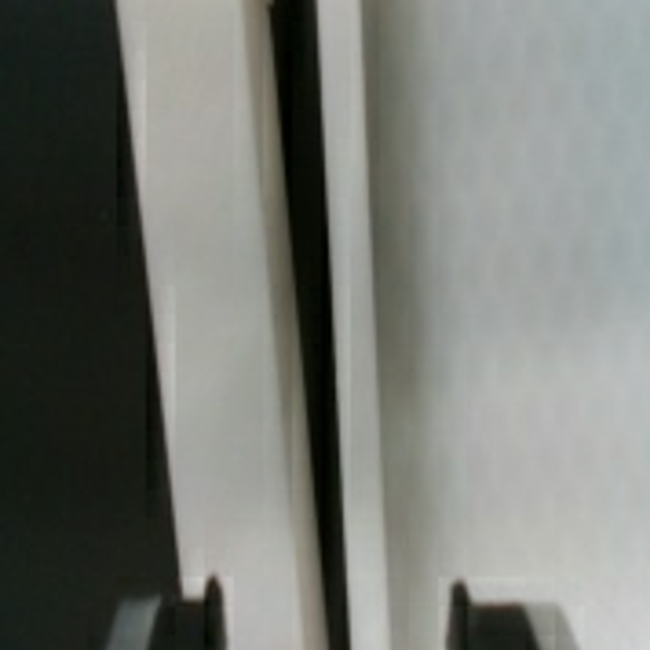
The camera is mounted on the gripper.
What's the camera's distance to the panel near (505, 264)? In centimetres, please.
It's 11.8 cm away.
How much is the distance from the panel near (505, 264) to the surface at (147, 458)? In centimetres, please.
Close to 8.0 cm.
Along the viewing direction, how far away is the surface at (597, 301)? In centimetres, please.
Roughly 11.7 cm.
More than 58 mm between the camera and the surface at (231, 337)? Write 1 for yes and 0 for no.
1
